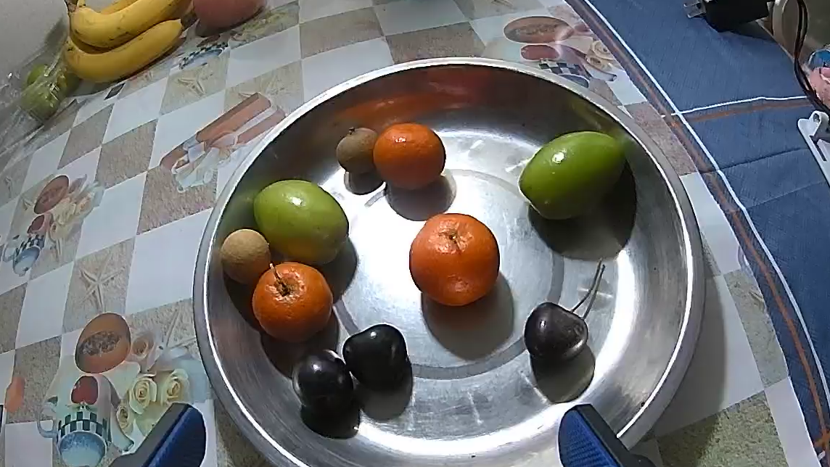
Operator: To bring the steel bowl near [451, 448] to the green apple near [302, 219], should the robot move it toward the left or the right side of the image?
Robot: left
Operator: On the screen, to get to the steel bowl near [451, 448], which vertical direction does the orange near [455, 248] need to take?
Robot: down
Operator: With the orange near [455, 248] as the goal, is the required motion of the green apple to the left or to the right in the image?
Robot: right
Operator: Toward the green apple, does the steel bowl near [451, 448] need to move up or down in the image?
Robot: up
Operator: With the gripper camera view in mind, would the orange near [455, 248] be narrower than 0.083 meters?
Robot: yes
